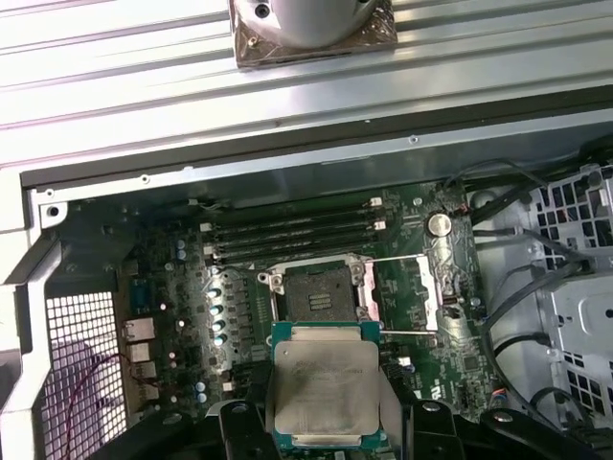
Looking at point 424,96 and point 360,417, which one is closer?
point 360,417

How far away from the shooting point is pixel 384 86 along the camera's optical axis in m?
0.367

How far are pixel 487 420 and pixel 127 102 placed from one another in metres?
0.393

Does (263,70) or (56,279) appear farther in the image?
(263,70)

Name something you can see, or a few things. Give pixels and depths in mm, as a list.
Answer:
- cpu cover [407, 292]: 333 mm

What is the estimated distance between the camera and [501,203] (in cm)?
34.4

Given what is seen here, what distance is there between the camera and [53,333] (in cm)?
22.9

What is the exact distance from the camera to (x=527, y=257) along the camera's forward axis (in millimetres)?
346

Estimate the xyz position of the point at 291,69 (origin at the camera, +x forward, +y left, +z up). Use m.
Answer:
(0.373, 0.012, 0.162)

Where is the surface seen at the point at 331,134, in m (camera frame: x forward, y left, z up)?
(0.193, -0.014, 0.050)

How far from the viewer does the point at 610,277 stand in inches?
9.86

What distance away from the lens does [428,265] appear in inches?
13.16

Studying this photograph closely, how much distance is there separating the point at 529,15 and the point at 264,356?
41.0 cm

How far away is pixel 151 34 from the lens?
0.375 metres

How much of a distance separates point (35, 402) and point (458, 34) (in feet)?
1.446

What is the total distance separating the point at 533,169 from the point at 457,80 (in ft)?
0.358

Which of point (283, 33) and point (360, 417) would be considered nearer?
point (360, 417)

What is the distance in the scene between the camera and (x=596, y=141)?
0.276 m
